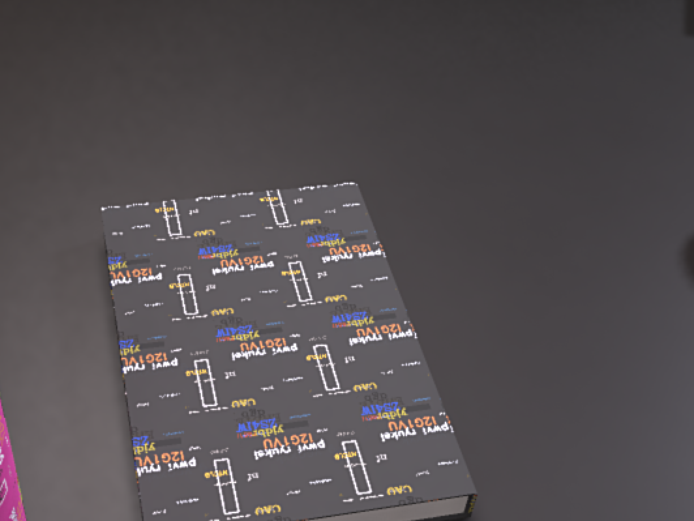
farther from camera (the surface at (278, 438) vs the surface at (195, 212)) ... the surface at (195, 212)
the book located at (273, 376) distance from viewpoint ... 46.7 cm
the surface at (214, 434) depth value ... 44.3 cm
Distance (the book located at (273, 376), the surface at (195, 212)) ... 11.1 cm
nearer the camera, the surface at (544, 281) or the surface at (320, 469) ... the surface at (320, 469)
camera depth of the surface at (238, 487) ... 42.6 cm
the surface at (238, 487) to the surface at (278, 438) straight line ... 2.9 cm
